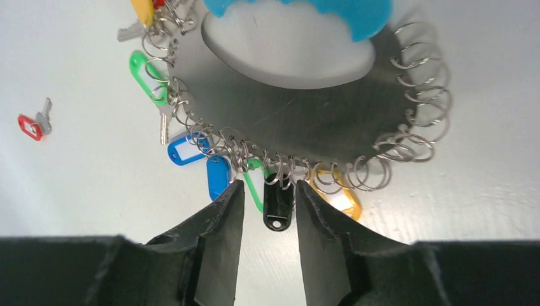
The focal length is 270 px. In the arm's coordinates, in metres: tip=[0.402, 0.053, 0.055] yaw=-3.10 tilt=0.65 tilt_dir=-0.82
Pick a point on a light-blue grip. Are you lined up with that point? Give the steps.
Light-blue grip: at (364, 14)
Going straight down, the gripper lands at: (297, 156)
Error right in the picture ≈ 0.033 m
Error up in the picture ≈ 0.085 m
Picture right, in the arm's axes = (cos(yaw), sin(yaw)) = (cos(-3.10), sin(-3.10)) = (-0.999, -0.042)
Picture up, in the arm's axes = (-sin(yaw), cos(yaw)) = (0.042, -0.999)
Move = error right × picture right + error up × picture up = 0.033 × (-0.999, -0.042) + 0.085 × (0.042, -0.999) = (-0.029, -0.086) m
Goal = tip + move = (0.402, 0.053) + (-0.029, -0.086) = (0.373, -0.033) m
Distance to move = √((-0.029)² + (-0.086)²) = 0.091 m
Lined up (within 0.02 m)? 0.091 ≥ 0.02, so no
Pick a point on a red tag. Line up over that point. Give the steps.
Red tag: at (28, 125)
Going straight down, the gripper lands at: (297, 156)
Error right in the picture ≈ -0.358 m
Error up in the picture ≈ -0.031 m (measured parallel to the ground, though from here the point appears above the landing spot)
Picture right, in the arm's axes = (cos(yaw), sin(yaw)) = (cos(-3.10), sin(-3.10)) = (-0.999, -0.042)
Picture up, in the arm's axes = (-sin(yaw), cos(yaw)) = (0.042, -0.999)
Move = error right × picture right + error up × picture up = -0.358 × (-0.999, -0.042) + (-0.031) × (0.042, -0.999) = (0.356, 0.046) m
Goal = tip + move = (0.402, 0.053) + (0.356, 0.046) = (0.758, 0.099) m
Distance to move = √(0.356² + 0.046²) = 0.359 m
Lined up already (within 0.02 m)? 0.359 ≥ 0.02, so no
